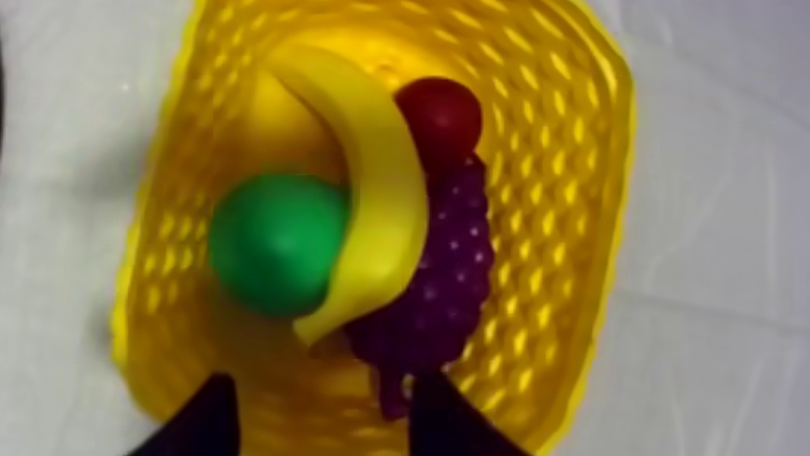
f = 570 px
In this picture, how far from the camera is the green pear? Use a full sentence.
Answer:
The green pear sits 222 millimeters from the camera.
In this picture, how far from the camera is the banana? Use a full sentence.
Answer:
The banana sits 226 millimeters from the camera.
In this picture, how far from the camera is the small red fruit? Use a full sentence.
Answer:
The small red fruit sits 252 millimeters from the camera.
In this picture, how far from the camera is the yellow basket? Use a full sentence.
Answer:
The yellow basket sits 236 millimeters from the camera.
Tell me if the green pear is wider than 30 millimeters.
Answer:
Yes
